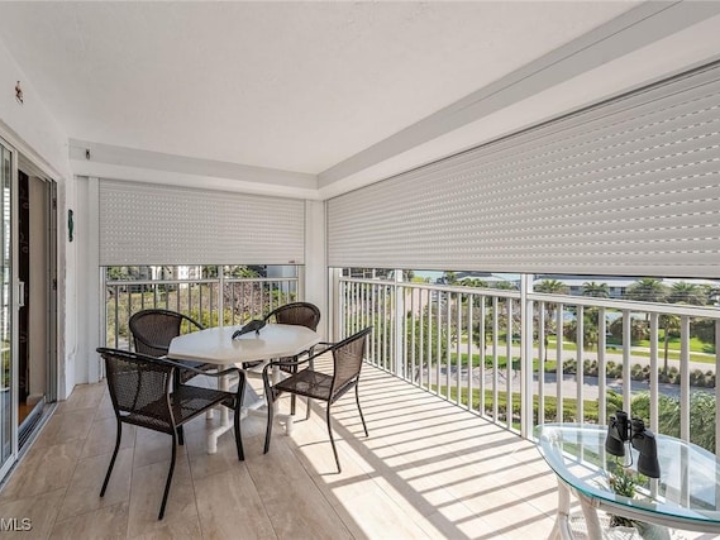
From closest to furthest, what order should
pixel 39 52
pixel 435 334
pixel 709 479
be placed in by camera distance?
pixel 709 479, pixel 39 52, pixel 435 334

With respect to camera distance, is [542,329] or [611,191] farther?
[542,329]

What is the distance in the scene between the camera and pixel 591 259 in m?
2.18

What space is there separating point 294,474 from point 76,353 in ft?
9.90

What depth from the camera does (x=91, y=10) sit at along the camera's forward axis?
1.60 metres

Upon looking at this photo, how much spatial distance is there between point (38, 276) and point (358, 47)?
342 centimetres

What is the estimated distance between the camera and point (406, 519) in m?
1.83

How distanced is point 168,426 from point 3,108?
2.01 metres

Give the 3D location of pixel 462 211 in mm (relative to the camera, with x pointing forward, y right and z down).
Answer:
(3004, 883, -505)

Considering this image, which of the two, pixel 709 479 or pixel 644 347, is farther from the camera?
pixel 644 347

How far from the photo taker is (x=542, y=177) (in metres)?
2.41

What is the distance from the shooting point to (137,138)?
3189 mm

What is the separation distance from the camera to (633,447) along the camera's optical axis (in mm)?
1523

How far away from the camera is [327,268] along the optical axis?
518 cm

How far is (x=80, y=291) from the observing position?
11.8 ft

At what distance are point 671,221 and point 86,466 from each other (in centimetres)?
377

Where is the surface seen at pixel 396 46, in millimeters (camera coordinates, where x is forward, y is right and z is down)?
(1902, 199, -1238)

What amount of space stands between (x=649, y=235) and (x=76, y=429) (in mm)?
4176

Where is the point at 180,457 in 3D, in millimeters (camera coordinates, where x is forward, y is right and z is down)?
(2330, -1249, 1298)

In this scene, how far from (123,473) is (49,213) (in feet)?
8.07

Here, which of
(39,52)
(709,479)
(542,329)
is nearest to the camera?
(709,479)

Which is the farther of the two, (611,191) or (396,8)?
(611,191)

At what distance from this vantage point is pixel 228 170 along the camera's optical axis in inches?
156
